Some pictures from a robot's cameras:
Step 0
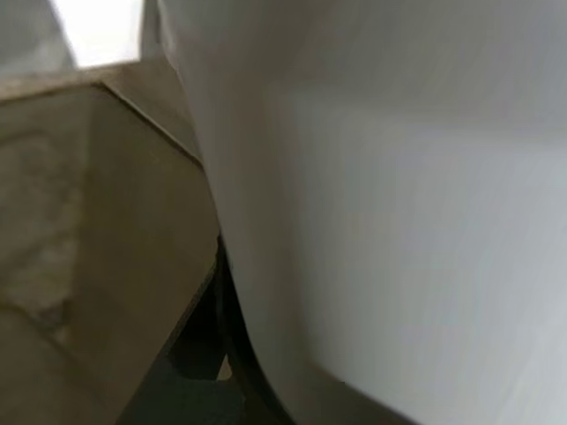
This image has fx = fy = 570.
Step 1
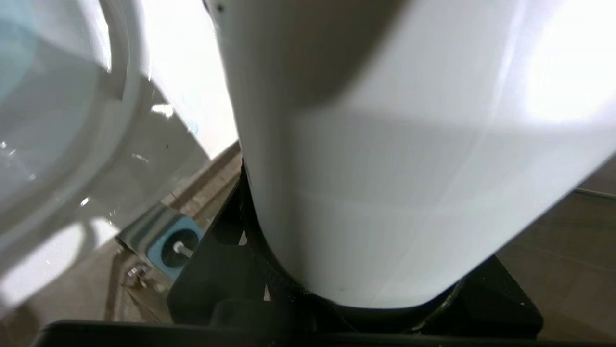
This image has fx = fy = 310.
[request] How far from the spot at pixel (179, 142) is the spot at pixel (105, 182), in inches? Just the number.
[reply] 2.9
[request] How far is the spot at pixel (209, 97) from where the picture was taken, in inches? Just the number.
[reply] 11.9
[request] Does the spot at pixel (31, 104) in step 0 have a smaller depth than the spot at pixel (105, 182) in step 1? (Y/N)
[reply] N
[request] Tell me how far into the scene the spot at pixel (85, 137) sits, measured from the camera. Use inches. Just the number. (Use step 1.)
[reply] 10.9
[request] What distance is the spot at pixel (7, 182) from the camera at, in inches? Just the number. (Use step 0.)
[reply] 32.3
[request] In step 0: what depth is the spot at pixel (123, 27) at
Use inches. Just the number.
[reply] 12.4
